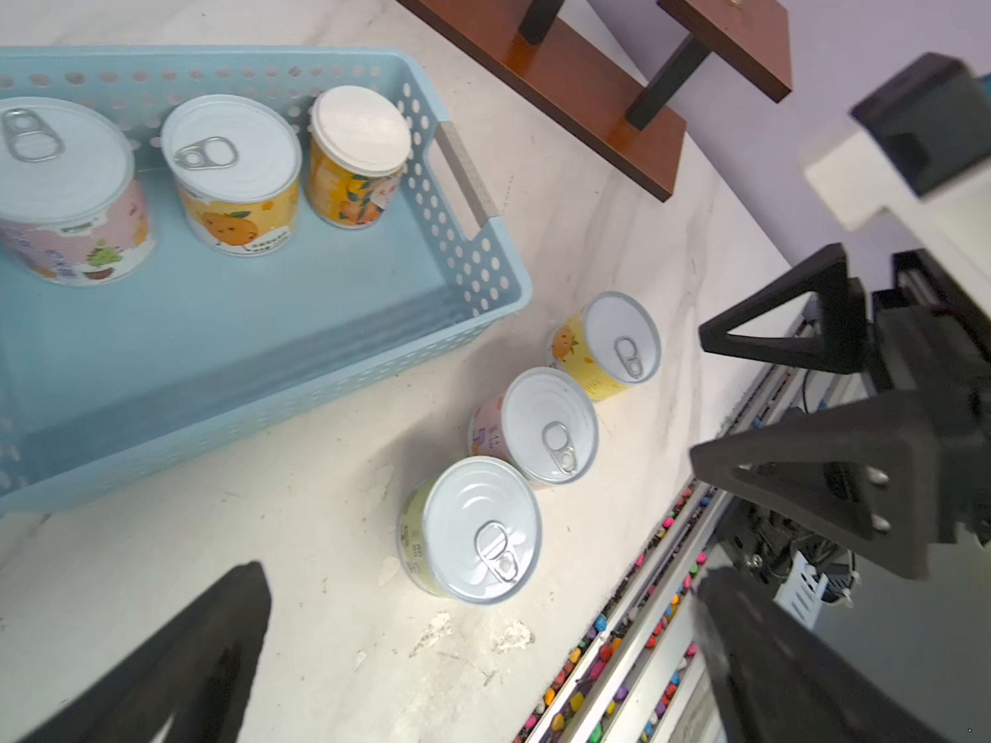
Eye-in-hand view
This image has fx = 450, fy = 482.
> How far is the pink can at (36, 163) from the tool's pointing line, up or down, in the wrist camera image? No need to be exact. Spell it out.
Sixty millimetres up
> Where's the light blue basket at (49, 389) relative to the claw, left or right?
Left
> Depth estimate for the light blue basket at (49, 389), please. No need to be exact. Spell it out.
Two hundred forty-seven millimetres
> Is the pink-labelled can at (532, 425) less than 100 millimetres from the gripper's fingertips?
No
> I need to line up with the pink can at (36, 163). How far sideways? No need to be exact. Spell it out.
Two hundred thirty-two millimetres to the left
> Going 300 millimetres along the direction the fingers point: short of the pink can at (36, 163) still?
No
